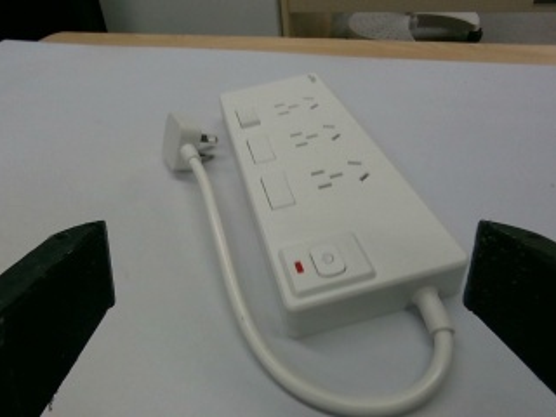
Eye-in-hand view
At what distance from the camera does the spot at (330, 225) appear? about 19.4 cm
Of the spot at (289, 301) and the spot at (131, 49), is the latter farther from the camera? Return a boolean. true
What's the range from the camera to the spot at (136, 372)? about 17.0 cm
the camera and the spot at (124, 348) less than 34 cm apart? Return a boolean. true
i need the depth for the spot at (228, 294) about 18.7 cm
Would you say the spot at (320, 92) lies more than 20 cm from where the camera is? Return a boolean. true
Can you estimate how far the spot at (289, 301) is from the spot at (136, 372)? about 7.9 cm
